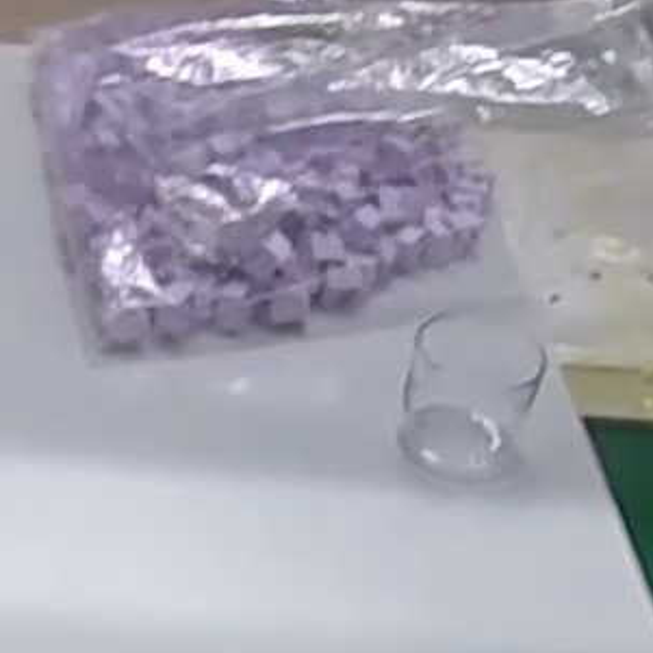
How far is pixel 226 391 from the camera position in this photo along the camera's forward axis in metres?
0.648

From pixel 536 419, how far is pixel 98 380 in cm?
21.1

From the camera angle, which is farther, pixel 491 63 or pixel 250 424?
pixel 491 63

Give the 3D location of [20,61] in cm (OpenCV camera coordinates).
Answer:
(-20.1, -17.4, 87.2)

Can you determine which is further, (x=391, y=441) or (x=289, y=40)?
(x=289, y=40)

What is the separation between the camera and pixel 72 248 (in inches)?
27.09

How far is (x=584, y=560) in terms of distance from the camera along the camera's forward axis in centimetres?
56.5

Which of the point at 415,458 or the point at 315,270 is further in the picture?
the point at 315,270

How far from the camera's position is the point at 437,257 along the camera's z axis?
0.744m

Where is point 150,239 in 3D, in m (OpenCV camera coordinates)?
(-0.088, -0.043, 0.666)

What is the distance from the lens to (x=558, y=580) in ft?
1.824

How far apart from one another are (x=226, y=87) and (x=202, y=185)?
11.6 centimetres

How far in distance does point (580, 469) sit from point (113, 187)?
10.99 inches

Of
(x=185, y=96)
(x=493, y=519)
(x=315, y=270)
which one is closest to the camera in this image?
(x=493, y=519)

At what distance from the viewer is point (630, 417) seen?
2.346 ft

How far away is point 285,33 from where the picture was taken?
2.636ft

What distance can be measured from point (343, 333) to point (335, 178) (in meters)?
0.090

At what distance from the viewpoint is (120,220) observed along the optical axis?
67.9 cm

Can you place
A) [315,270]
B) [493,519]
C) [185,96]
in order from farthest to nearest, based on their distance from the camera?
1. [185,96]
2. [315,270]
3. [493,519]

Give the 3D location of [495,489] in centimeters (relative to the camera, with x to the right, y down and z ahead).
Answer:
(7.6, 7.4, 60.5)

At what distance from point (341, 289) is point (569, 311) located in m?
0.152

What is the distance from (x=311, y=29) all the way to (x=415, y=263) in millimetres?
170

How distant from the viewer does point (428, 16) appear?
822mm
